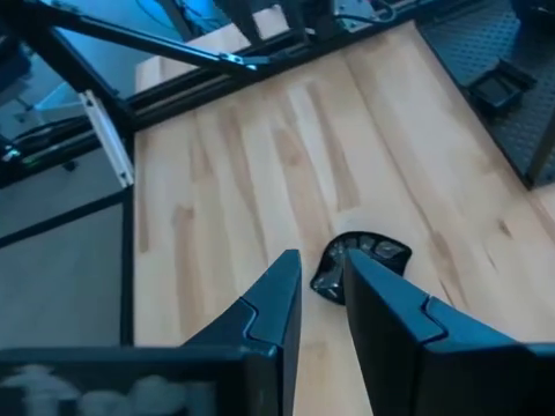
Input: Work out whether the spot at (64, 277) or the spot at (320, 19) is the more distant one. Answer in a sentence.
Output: Of the spot at (64, 277) and the spot at (320, 19), the camera is farther from the spot at (64, 277).
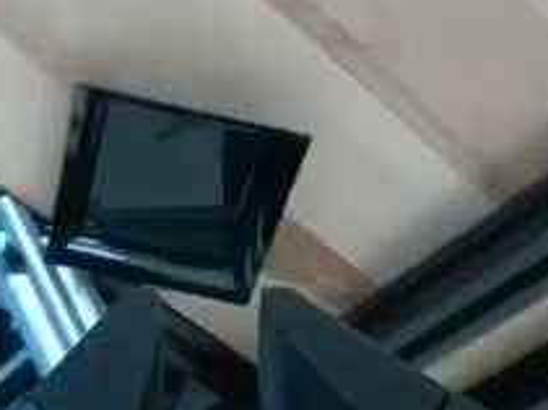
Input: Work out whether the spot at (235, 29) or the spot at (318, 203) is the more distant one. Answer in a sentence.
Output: Of the spot at (235, 29) and the spot at (318, 203), the camera is farther from the spot at (318, 203).
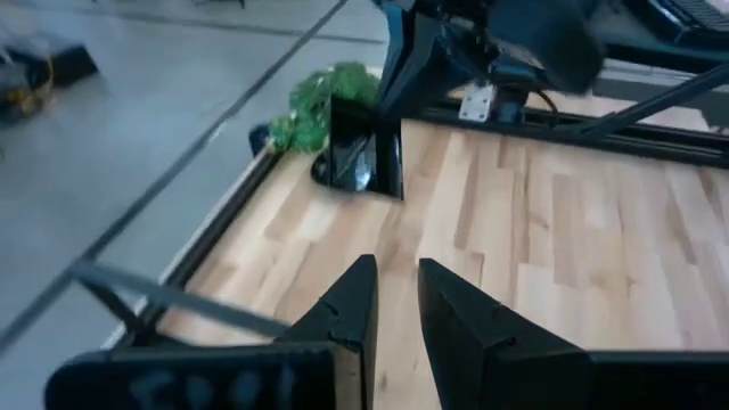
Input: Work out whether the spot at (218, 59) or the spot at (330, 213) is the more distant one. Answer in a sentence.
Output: Of the spot at (218, 59) and the spot at (330, 213), the camera is farther from the spot at (218, 59).
